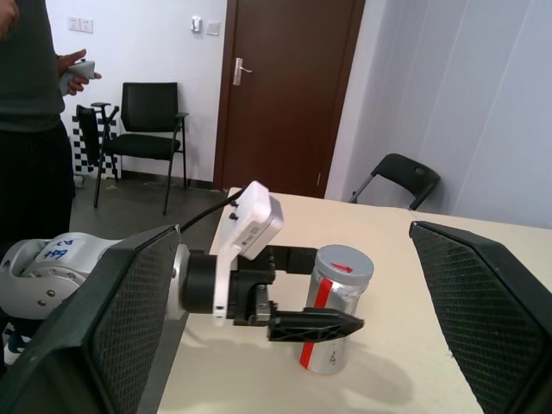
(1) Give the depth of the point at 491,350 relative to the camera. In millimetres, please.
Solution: Depth: 68 millimetres.
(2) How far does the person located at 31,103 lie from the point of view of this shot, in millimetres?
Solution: It's about 854 millimetres away.
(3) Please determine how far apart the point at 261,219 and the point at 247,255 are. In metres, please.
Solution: Roughly 0.042 metres in a straight line.
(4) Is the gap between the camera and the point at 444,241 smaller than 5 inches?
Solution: yep
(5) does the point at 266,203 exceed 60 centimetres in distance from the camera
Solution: nope
